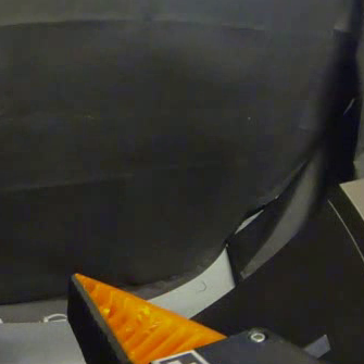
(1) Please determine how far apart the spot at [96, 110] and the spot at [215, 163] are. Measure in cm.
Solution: approx 39.2 cm
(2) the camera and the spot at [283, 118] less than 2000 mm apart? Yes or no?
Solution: yes
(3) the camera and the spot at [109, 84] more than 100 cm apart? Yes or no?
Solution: no
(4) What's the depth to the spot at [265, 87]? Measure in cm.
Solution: Roughly 84.4 cm.
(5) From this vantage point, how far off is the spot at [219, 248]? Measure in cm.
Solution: 127.5 cm or so.
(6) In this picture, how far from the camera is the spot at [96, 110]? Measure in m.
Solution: The depth is 0.646 m.
